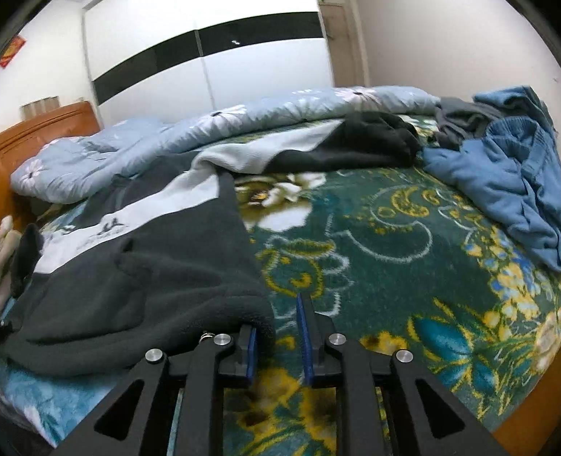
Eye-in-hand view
**Question:** Camera-to-pixel (301, 384) range?
**Answer:** 9.3 cm

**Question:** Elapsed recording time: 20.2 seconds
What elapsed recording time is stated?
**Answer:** 20.2 seconds

**Question:** What's nearer the camera in this picture, the bed near (388, 245) or pixel (251, 144)?
**Answer:** the bed near (388, 245)

**Question:** Distance between the bed near (388, 245) and pixel (122, 259) please
**Answer:** 23.6 cm

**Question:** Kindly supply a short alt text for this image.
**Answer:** A robotic gripper is positioned beside a black and white garment on a floral bedsheet.

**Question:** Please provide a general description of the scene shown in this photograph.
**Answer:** The photograph shows a bedroom in which a bed is covered with a dark green floral sheet. A black and white garment lies across it, with a pale blue patterned quilt behind and blue clothing piled to the right. Dark gripper fingers reach in from the lower edge, and white cupboard doors with a black band stand in the background.

